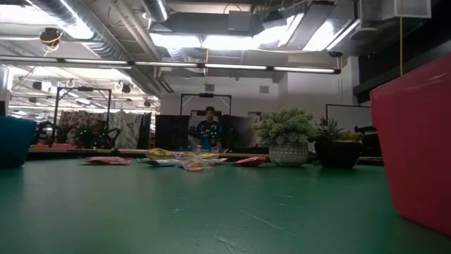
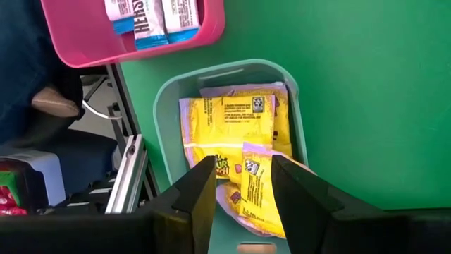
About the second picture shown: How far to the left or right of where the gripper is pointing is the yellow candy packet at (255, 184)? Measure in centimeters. Roughly 1.3 cm to the right for the yellow candy packet at (255, 184).
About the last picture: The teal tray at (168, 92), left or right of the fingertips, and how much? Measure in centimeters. Roughly 5.2 cm to the left for the teal tray at (168, 92).
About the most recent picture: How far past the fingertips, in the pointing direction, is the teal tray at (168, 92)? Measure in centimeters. Looks like 7.1 cm.
